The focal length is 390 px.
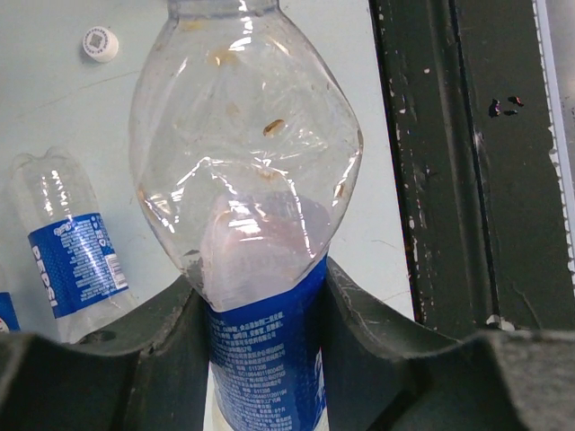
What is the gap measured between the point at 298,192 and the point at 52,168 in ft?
1.03

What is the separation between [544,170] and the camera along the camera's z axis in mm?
314

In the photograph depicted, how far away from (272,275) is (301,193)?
0.02 m

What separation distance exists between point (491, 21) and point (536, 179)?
133 millimetres

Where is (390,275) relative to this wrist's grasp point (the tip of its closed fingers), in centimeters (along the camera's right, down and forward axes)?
(9.5, 3.3, 18.4)

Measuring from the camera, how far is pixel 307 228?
96mm

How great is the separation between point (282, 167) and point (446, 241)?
272mm

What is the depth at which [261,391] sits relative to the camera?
0.12 m

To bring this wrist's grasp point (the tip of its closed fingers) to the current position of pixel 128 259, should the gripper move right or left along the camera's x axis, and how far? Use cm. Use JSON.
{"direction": "left", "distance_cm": 14.5}

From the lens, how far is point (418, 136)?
328mm

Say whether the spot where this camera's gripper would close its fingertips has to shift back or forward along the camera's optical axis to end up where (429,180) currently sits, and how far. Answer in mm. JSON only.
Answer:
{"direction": "forward", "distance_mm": 178}

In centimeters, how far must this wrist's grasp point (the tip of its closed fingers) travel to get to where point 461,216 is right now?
23.1

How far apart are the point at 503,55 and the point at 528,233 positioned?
0.478ft

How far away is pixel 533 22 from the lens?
315 millimetres

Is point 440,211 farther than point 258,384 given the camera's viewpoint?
Yes

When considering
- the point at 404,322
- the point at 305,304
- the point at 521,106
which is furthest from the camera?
the point at 521,106

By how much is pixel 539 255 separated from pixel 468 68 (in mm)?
162

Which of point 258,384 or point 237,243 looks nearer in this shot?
point 237,243

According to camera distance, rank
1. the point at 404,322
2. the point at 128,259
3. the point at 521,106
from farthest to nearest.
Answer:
the point at 128,259, the point at 521,106, the point at 404,322

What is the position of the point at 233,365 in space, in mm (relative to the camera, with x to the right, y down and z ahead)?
(-16, 44, 112)

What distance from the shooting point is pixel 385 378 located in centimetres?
4.6

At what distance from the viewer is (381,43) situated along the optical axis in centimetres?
33.4

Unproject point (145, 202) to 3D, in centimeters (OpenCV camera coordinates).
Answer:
(-3.2, -0.3, 8.6)

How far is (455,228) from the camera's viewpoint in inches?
12.76

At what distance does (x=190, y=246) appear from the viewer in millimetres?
89

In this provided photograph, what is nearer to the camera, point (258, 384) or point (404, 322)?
point (404, 322)

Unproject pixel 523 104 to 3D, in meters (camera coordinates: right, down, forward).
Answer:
(0.190, -0.089, 0.315)
